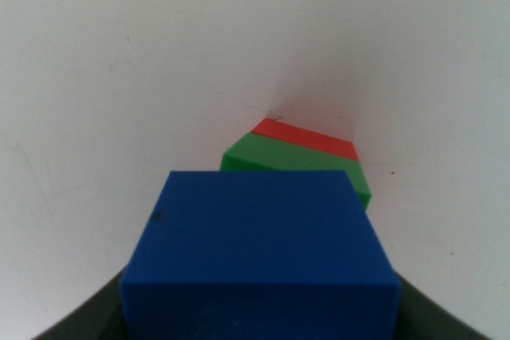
What's the tool-frame vertical offset between the gripper's line and the blue cube near (261, 264) in inches? -> Up by 0.7 inches
